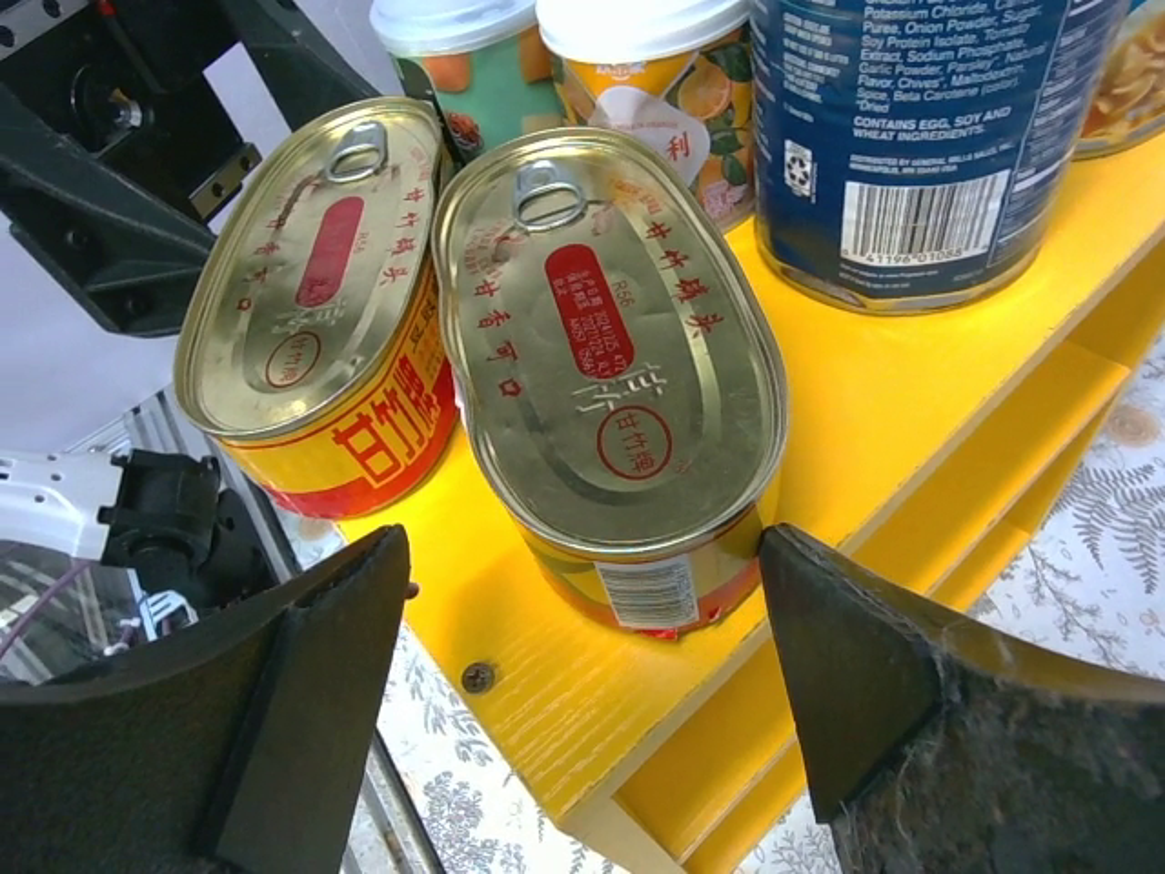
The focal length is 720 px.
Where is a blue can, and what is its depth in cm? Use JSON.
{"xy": [920, 119], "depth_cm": 15.5}
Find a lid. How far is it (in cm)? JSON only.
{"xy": [310, 277], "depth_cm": 19.7}
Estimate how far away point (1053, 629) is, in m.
0.468
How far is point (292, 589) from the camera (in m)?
0.104
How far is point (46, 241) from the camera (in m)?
0.234
